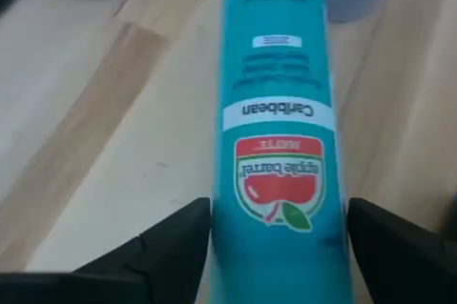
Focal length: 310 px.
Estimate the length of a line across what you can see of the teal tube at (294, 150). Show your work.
Physical span ≈ 4.1 cm
Opposite edges: (217, 150), (337, 150)
Span in the image = 337 − 217 = 120 px
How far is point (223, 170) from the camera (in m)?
0.10
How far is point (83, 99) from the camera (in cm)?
15.4
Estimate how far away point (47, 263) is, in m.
0.13
